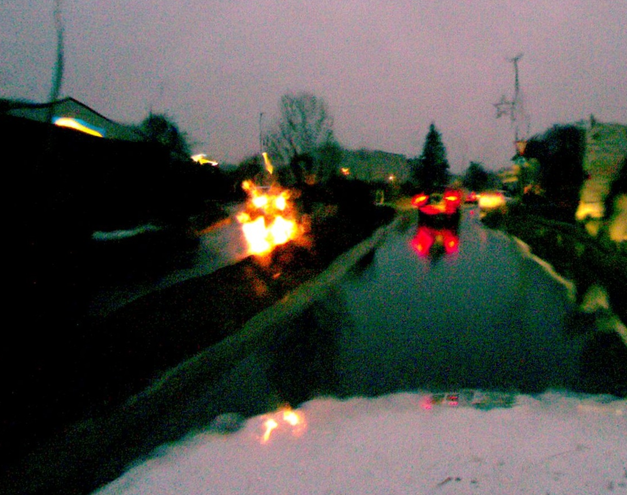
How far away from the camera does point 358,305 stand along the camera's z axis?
7.31 m

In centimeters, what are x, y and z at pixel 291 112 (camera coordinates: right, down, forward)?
(-47, -279, 1194)

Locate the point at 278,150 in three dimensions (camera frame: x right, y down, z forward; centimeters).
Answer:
(-71, -204, 1217)

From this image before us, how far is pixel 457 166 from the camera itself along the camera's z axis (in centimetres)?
7400

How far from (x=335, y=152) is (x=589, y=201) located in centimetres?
590

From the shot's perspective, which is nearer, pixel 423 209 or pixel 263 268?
pixel 263 268

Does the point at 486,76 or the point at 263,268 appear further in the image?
the point at 486,76

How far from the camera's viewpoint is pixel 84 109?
1954 inches

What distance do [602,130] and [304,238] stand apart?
7.18m

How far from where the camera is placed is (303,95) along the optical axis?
11986 millimetres

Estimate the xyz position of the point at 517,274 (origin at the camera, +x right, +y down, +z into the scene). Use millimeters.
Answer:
(10026, 1522, 26439)

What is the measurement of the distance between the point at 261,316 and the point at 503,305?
22053 mm

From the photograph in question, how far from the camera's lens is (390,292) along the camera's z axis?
815 centimetres

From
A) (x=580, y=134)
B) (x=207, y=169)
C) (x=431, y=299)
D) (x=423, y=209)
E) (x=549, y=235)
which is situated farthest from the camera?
(x=207, y=169)

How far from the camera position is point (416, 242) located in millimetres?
24177

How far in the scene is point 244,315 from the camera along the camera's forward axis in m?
6.69

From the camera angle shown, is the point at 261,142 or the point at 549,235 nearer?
the point at 261,142

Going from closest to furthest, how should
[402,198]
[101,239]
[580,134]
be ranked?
[101,239], [580,134], [402,198]

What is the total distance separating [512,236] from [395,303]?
9.57 metres

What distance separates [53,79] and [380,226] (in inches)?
421

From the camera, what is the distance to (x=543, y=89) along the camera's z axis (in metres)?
24.6

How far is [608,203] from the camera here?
11467mm

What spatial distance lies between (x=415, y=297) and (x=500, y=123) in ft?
68.1
